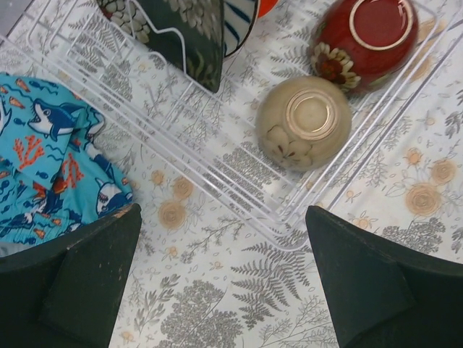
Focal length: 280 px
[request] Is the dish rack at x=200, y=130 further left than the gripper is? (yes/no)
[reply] Yes
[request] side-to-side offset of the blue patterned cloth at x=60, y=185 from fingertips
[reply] Left: 221mm
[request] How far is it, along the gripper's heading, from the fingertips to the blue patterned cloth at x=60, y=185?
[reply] 149mm
